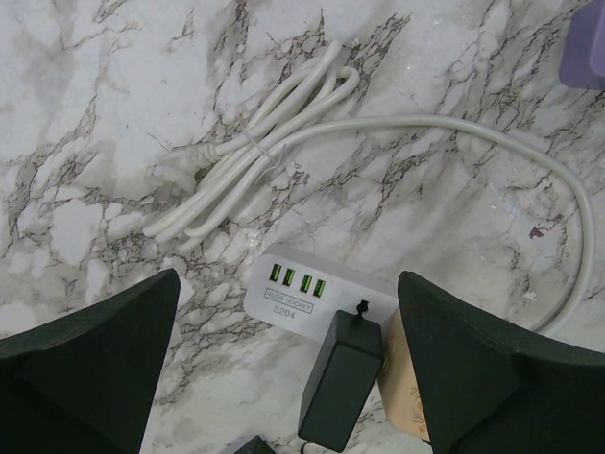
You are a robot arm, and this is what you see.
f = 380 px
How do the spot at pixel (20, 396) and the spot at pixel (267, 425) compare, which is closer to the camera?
The spot at pixel (20, 396).
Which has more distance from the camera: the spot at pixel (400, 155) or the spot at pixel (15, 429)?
The spot at pixel (400, 155).
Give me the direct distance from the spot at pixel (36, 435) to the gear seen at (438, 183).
Not in frame.
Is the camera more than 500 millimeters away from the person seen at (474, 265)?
Not found.
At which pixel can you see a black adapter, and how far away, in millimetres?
(342, 381), 214 millimeters
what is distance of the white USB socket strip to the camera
256 millimeters.
